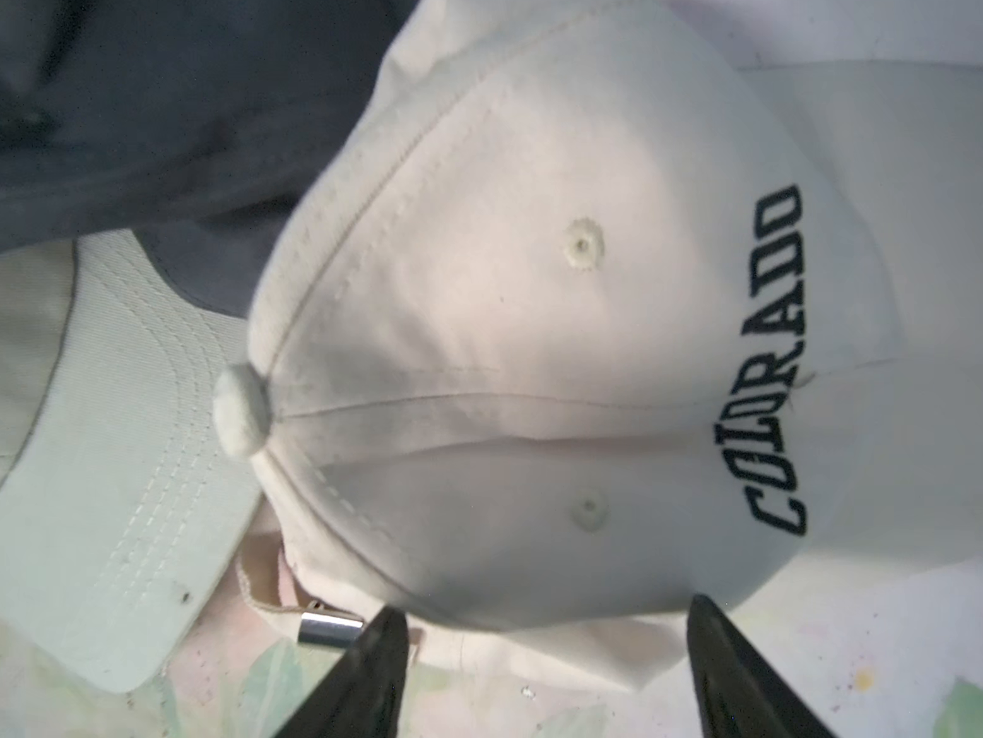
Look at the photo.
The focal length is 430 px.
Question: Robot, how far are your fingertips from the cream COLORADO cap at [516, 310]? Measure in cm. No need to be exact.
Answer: 6

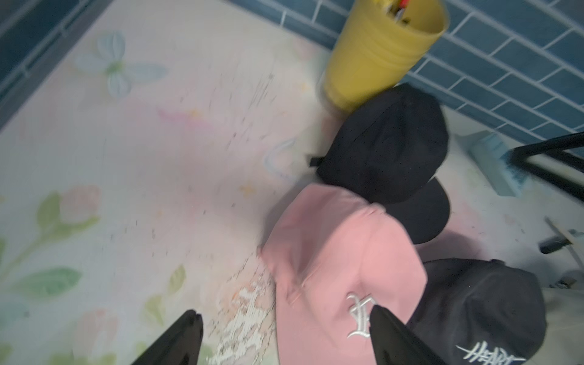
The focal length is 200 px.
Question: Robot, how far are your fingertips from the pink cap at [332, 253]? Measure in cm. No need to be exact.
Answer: 13

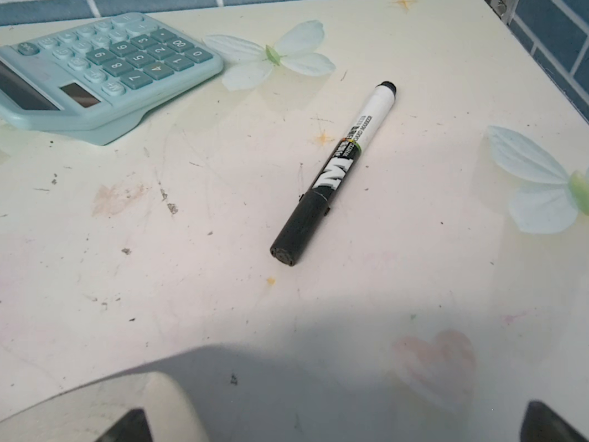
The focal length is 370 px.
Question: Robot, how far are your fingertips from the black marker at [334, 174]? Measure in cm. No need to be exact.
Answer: 14

